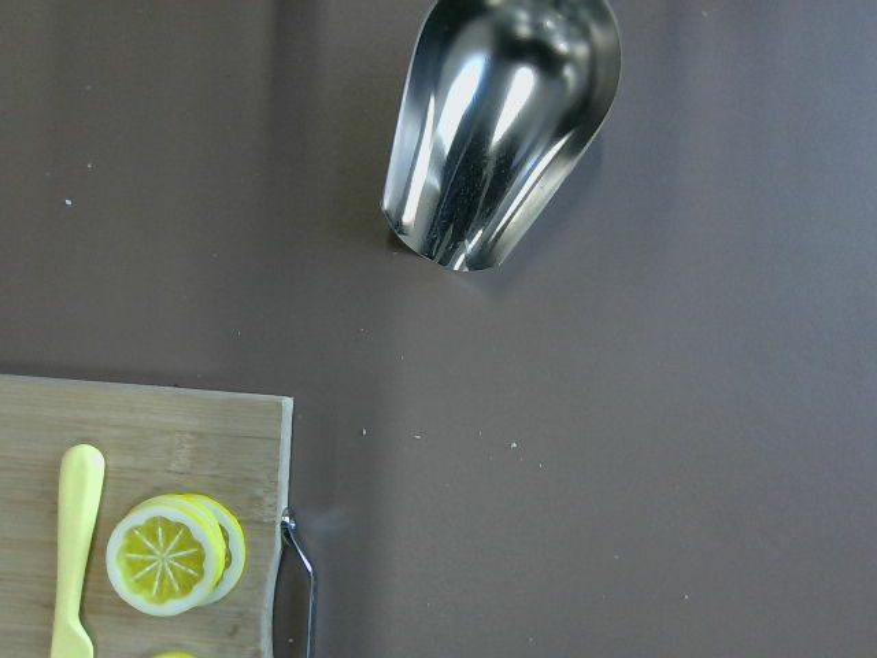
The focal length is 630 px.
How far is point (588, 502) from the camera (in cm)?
34.2
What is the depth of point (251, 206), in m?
0.347
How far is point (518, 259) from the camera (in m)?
0.341
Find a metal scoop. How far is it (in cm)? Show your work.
Location: (513, 82)
Endpoints: (402, 107), (585, 147)
Apparent size = sqrt((585 - 402)**2 + (147 - 107)**2) = 187 px
Physical size ~ 9.1 cm
Depth = focal length * physical size / apparent size = 630 * 9.1 / 187 = 30.7 cm
